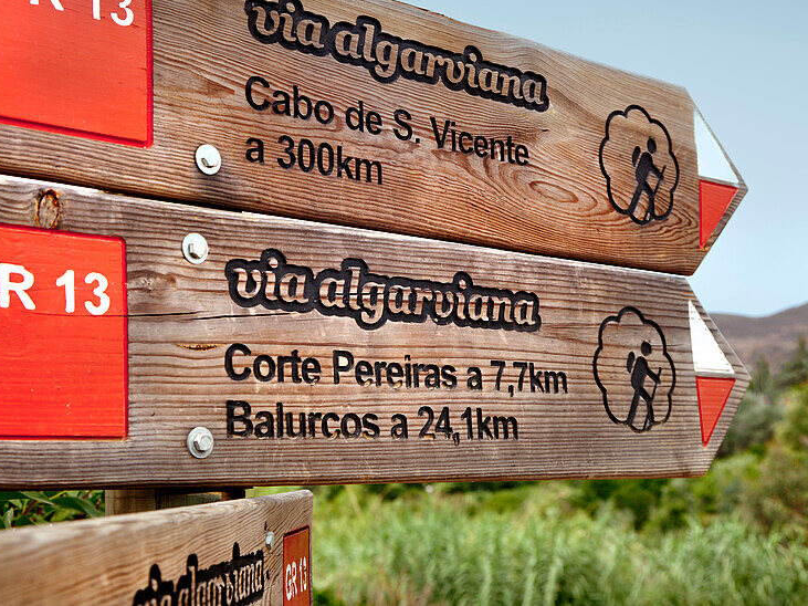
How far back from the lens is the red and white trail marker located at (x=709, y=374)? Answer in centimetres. 106 cm
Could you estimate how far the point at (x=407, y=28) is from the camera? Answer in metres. 0.92 m
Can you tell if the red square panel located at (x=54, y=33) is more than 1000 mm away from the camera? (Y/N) N
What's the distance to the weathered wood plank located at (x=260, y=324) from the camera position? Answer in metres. 0.79 m
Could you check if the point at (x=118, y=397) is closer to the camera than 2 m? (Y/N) Y
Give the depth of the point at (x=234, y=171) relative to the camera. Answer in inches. 31 in
